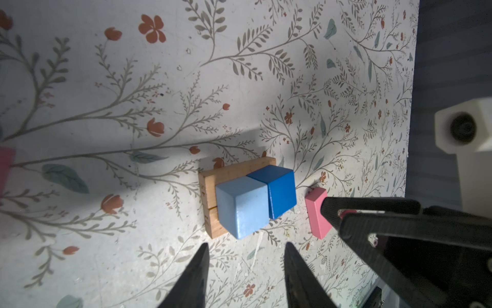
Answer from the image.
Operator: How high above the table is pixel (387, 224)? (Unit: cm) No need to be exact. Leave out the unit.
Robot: 11
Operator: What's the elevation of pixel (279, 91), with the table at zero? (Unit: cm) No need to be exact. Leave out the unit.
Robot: 0
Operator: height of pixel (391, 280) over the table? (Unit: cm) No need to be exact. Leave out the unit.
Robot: 11
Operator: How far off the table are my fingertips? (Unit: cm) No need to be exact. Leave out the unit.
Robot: 7
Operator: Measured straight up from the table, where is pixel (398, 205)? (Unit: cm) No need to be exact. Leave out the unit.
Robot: 10
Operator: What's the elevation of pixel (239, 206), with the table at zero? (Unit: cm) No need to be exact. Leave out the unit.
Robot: 4
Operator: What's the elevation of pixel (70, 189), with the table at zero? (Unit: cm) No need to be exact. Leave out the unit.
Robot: 0
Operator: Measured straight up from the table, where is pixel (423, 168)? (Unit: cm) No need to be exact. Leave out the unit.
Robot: 3
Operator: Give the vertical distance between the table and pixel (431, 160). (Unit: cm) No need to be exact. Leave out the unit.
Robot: 4
